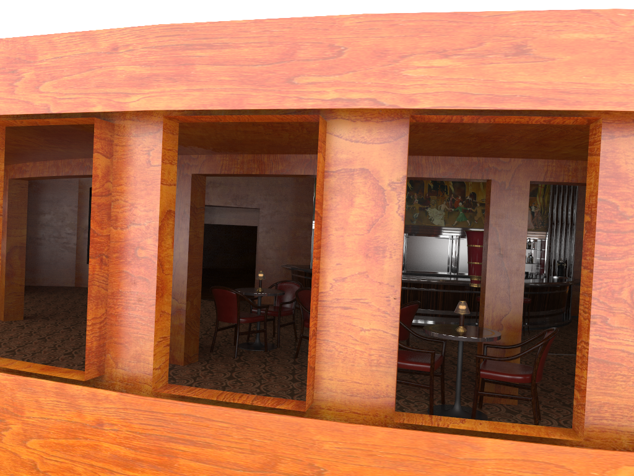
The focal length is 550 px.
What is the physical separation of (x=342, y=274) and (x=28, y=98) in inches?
78.7

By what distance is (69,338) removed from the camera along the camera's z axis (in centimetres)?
700

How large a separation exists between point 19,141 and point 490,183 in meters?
4.59

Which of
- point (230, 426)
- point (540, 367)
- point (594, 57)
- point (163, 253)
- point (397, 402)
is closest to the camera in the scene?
point (594, 57)

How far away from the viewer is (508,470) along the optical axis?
8.03 ft

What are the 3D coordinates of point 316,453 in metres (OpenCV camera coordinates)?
(0.00, 0.98, 2.60)

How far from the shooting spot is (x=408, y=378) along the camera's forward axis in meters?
5.80

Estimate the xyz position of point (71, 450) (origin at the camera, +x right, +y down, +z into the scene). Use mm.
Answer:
(-1329, 1110, 2973)

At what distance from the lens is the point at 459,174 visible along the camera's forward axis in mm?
5062

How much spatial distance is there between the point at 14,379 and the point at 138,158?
4.68 feet

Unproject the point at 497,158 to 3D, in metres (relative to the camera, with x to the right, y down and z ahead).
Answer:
(1.65, -0.80, 5.01)

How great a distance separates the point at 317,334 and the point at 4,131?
2.34 metres

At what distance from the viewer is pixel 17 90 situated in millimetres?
3079

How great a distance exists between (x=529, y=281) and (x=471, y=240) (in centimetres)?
575

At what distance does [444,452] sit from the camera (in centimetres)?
249

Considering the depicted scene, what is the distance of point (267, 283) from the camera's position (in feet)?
46.4

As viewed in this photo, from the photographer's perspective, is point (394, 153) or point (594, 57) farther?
point (394, 153)

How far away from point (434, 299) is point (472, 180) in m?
6.77

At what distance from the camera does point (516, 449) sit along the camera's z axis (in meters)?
2.44

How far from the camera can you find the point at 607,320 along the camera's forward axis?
102 inches

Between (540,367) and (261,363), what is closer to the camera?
(540,367)

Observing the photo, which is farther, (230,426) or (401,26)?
(230,426)

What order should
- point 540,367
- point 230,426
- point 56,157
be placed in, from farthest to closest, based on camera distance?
1. point 56,157
2. point 540,367
3. point 230,426
